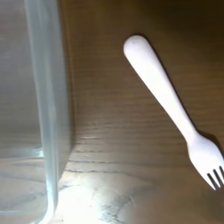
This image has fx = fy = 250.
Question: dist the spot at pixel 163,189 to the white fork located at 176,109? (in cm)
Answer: 7.8 cm

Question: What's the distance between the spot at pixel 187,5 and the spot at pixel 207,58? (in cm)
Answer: 4.8 cm

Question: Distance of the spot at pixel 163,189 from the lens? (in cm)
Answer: 23.7 cm

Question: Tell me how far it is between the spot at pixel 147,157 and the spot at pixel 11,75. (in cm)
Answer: 14.8 cm

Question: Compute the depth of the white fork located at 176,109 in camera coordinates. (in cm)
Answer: 22.2 cm

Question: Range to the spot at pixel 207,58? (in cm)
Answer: 21.8 cm

